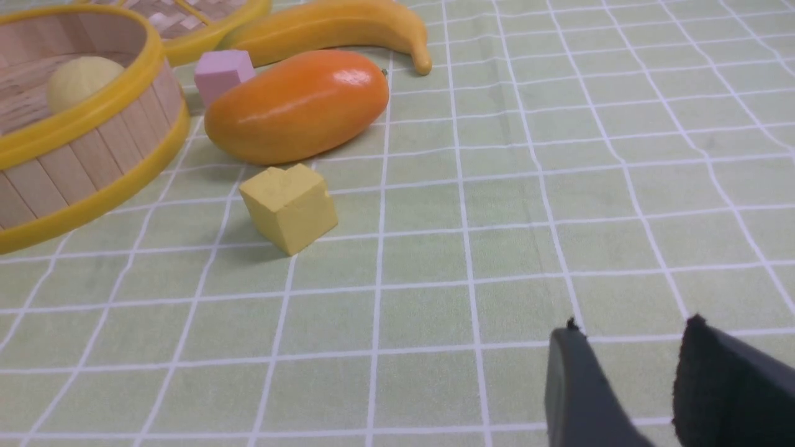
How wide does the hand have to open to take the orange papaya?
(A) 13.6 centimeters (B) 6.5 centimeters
B

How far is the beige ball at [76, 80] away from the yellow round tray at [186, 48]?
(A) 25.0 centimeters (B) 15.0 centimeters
B

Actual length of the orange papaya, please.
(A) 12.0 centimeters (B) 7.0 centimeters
A

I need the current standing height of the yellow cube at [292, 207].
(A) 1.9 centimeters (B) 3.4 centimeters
B

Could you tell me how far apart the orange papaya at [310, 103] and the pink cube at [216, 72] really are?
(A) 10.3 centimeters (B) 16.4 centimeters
A

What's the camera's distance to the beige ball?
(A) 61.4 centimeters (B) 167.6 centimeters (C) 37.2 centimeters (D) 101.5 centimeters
C

